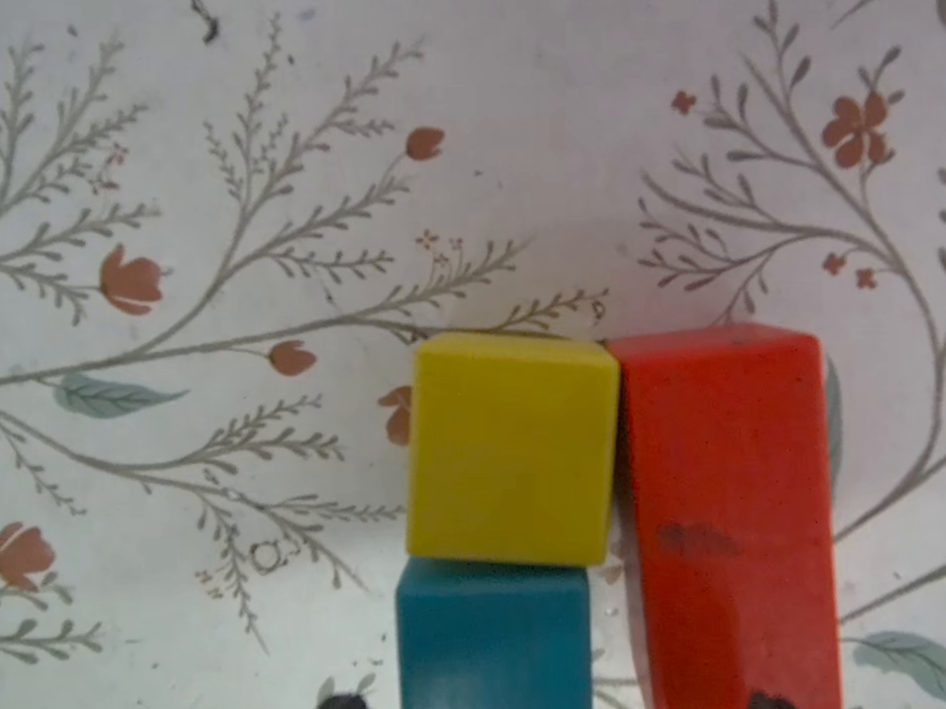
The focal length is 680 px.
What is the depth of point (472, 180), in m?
0.124
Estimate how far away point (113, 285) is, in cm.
12.4
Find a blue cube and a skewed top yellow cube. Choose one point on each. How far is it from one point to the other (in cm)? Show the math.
Blue cube: at (494, 626), depth ~ 10.1 cm
Skewed top yellow cube: at (514, 403), depth ~ 9.7 cm
Offset across the image ~ 3.1 cm
Depth offset = 10.1 - 9.7 = 0.4 cm
Total distance = sqrt(offset across the image**2 + depth offset**2) = sqrt(3.1**2 + 0.4**2) = 3.1 cm
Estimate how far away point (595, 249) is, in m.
0.126
